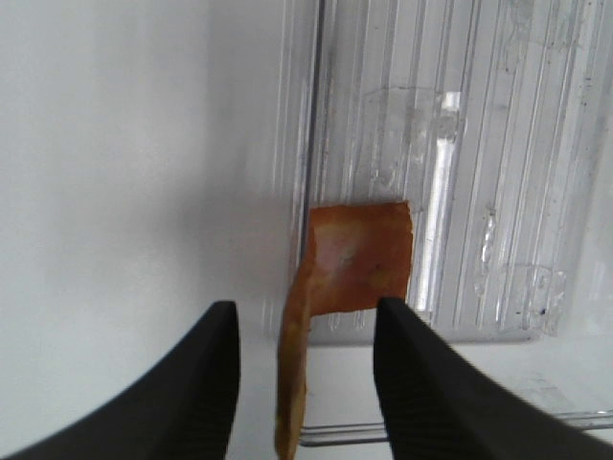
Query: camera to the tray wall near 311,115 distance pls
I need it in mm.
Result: Maybe 177 mm.
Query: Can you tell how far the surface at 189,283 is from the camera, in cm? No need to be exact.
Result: Somewhere near 18 cm.
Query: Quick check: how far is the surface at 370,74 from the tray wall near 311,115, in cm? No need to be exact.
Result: They're about 3 cm apart.
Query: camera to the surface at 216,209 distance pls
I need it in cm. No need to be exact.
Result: The camera is 18 cm from the surface at 216,209.
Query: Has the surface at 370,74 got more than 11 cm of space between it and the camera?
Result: Yes.
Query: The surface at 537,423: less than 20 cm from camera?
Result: Yes.
